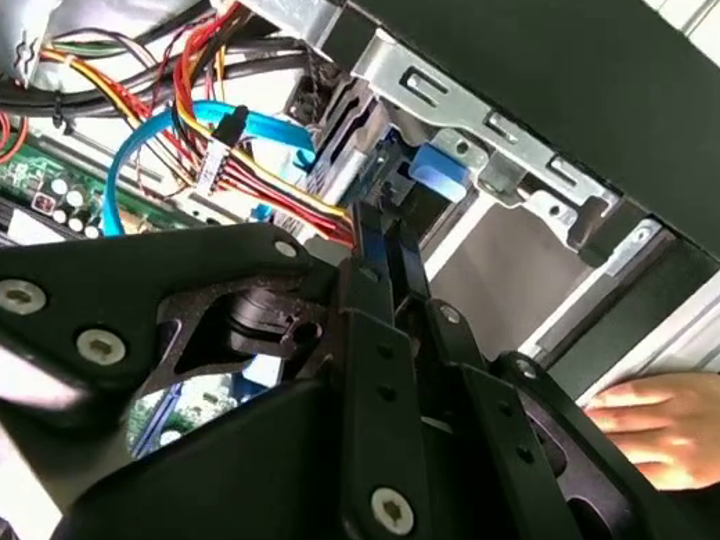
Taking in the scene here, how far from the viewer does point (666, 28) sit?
0.129 m

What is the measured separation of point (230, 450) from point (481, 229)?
0.237 metres

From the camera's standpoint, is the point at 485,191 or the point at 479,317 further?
the point at 479,317

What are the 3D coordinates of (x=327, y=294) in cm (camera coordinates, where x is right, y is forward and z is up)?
(-0.7, 11.8, -0.5)

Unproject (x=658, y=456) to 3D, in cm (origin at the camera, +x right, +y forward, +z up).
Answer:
(21.0, 38.7, -13.1)

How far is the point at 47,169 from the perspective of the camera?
11.37 inches

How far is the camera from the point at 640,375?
421 mm

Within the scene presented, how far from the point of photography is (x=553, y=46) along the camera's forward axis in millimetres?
129

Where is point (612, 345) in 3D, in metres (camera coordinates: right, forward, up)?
(0.080, 0.175, -0.024)

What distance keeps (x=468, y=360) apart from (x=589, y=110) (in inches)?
2.80

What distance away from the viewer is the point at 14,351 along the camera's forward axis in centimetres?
6.3

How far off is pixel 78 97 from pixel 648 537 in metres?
0.258

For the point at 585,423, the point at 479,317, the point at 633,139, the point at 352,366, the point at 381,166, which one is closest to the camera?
the point at 352,366

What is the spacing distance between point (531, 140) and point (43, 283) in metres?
0.118

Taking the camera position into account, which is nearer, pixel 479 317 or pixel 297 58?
pixel 297 58

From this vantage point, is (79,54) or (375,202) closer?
(375,202)

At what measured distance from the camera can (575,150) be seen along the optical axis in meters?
0.142

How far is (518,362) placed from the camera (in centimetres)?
12.3

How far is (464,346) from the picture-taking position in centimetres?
11.8

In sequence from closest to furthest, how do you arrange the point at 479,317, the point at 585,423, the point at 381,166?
the point at 585,423 → the point at 381,166 → the point at 479,317

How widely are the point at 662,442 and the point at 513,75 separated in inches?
13.90

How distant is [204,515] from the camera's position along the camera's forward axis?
60 mm

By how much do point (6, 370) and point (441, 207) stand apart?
0.421 ft
